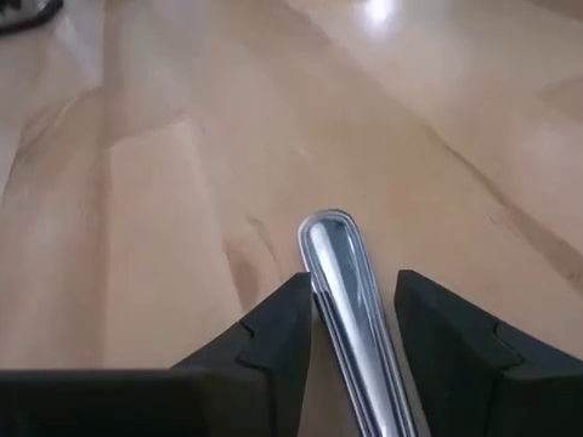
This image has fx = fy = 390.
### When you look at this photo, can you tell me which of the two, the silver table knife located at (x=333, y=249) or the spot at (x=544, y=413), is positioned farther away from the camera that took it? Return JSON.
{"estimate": "silver table knife located at (x=333, y=249)"}

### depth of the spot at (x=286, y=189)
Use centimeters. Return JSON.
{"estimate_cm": 13.0}

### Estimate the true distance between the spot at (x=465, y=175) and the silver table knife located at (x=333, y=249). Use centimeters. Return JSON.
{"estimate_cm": 4.6}

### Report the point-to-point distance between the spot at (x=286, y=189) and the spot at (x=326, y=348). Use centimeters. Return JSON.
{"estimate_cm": 5.5}

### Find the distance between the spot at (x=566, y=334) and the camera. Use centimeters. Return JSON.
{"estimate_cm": 7.8}

